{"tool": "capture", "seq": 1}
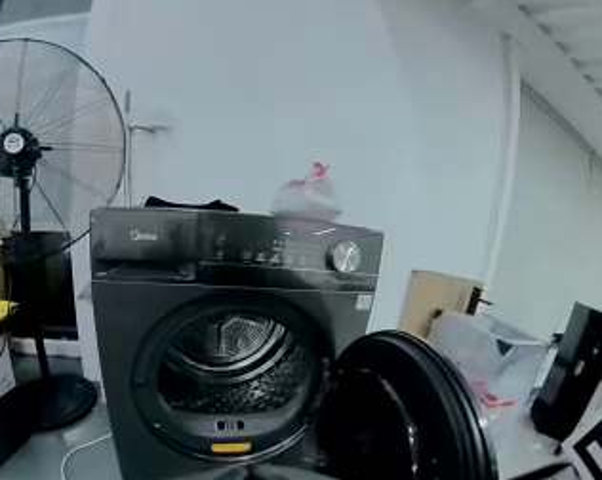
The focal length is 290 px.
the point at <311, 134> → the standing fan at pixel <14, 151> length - 116.0 cm.
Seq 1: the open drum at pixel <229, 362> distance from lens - 89.1 cm.
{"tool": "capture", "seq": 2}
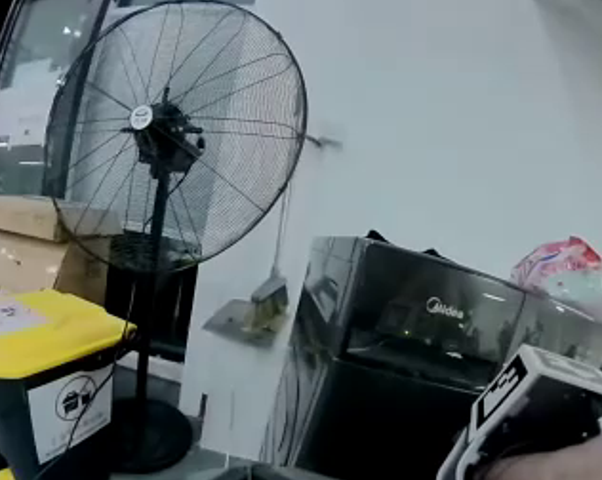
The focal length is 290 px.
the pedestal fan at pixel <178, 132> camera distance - 75.0 cm.
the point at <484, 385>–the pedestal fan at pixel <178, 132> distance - 84.7 cm.
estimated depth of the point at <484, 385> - 30.0 cm.
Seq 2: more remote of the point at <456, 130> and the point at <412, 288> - The point at <456, 130>.
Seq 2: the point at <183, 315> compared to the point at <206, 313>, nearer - The point at <206, 313>.
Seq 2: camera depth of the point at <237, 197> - 99.8 cm.
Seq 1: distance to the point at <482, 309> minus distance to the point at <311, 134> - 50.1 cm.
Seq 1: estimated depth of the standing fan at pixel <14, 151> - 68.7 cm.
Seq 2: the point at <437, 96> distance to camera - 109.7 cm.
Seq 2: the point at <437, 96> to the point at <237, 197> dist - 84.6 cm.
